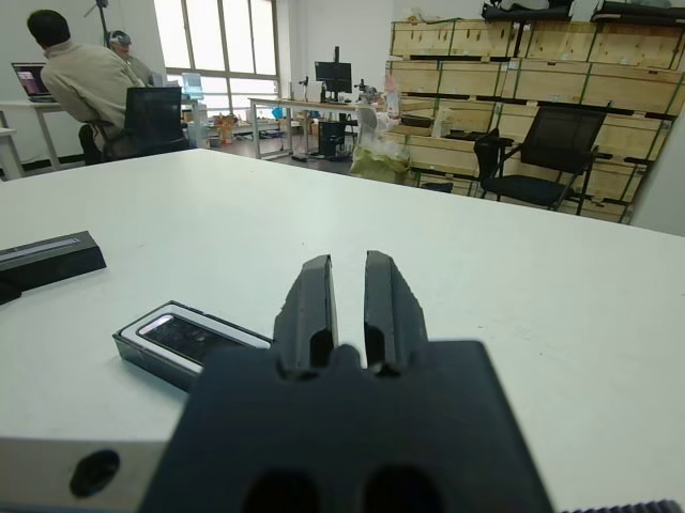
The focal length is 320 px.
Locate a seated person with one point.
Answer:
(79,81)

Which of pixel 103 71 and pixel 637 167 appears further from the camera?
pixel 637 167

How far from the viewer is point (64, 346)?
23.1cm

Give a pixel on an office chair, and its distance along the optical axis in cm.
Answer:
(539, 151), 209.3 cm

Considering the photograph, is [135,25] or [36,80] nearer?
[36,80]

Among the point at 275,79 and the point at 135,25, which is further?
the point at 275,79

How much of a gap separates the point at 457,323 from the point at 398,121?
9.422 ft

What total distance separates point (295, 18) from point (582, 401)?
5.375 m

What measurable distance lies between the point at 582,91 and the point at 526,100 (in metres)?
0.356

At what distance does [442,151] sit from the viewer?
264.8cm

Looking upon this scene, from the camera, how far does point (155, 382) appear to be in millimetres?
209

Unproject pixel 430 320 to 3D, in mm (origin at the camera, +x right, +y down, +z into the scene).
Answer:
(70, 41, 287)

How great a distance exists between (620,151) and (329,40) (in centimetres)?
350.0

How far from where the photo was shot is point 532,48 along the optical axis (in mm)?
2300

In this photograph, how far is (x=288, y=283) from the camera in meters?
0.326

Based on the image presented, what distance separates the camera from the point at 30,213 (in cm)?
46.0

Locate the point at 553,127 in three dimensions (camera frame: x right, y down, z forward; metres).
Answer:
(1.290, -0.948, 2.037)

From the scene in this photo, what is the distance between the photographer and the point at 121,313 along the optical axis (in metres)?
0.268

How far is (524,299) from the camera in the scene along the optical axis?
32.5 centimetres
